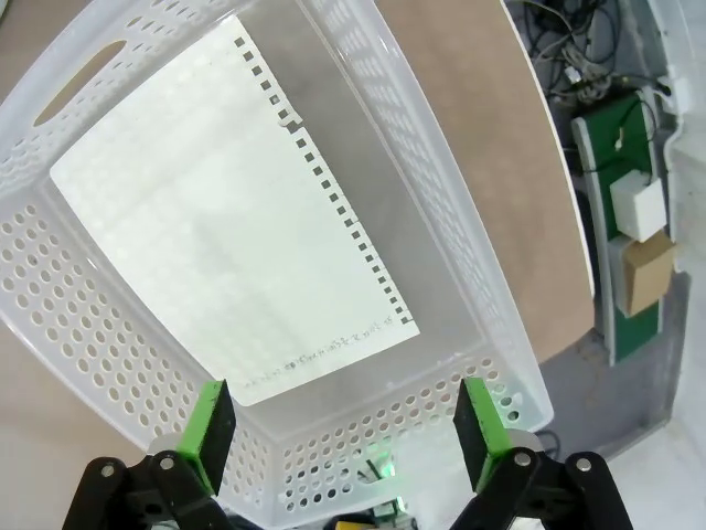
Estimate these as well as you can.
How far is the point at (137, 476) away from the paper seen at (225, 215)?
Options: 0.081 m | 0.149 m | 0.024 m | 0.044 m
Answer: 0.149 m
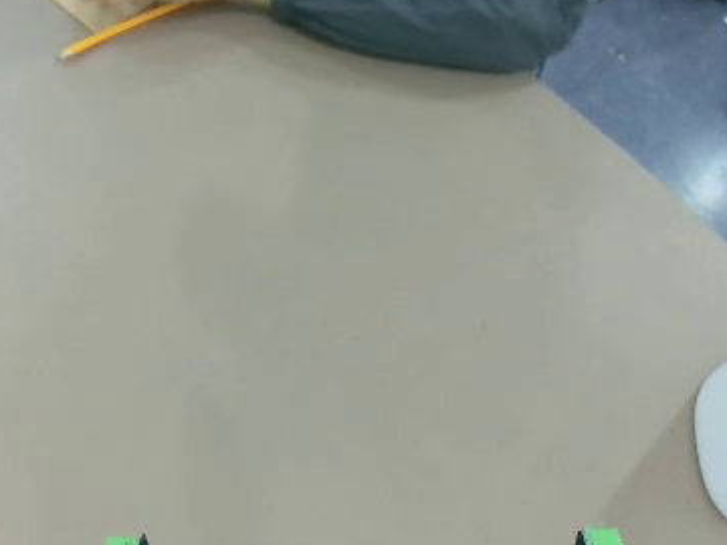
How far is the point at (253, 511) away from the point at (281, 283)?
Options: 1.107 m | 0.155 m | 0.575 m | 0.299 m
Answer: 0.155 m
